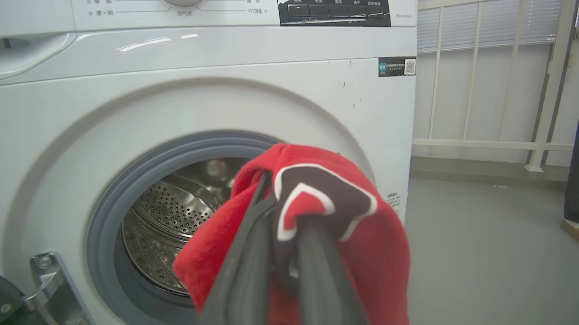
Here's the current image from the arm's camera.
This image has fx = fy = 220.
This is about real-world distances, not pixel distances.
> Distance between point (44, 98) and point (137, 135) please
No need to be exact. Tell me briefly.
Close to 3 inches.
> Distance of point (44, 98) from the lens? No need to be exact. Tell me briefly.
About 8 inches from the camera.
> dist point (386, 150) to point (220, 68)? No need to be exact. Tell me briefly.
It's about 10 inches.
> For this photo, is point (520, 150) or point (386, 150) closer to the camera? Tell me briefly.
Should be point (386, 150).
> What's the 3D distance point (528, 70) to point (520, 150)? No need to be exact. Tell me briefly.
Estimated: 21 inches.
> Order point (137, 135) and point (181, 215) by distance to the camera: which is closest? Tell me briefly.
Point (137, 135), I think.
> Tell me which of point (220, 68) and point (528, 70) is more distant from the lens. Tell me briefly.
The more distant is point (528, 70).
